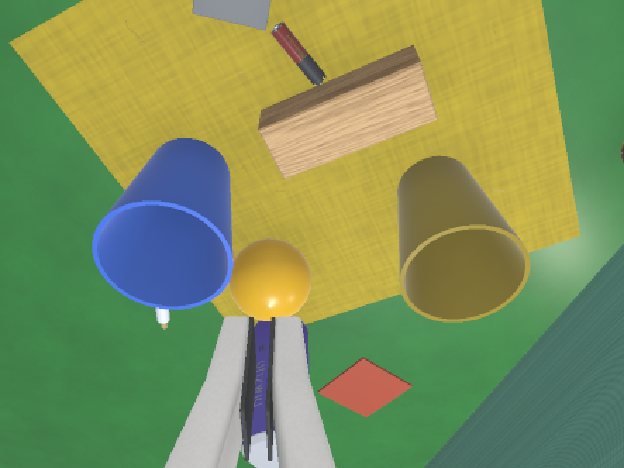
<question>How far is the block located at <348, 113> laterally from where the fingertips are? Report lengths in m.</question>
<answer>0.040m to the right</answer>
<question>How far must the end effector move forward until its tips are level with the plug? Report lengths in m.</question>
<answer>0.257m</answer>
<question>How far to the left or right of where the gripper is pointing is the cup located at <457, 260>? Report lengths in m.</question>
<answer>0.124m to the right</answer>
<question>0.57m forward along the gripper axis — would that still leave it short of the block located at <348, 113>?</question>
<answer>nope</answer>
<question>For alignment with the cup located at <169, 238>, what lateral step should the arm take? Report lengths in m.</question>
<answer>0.087m to the left</answer>
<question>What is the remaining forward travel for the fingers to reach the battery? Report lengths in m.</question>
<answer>0.253m</answer>
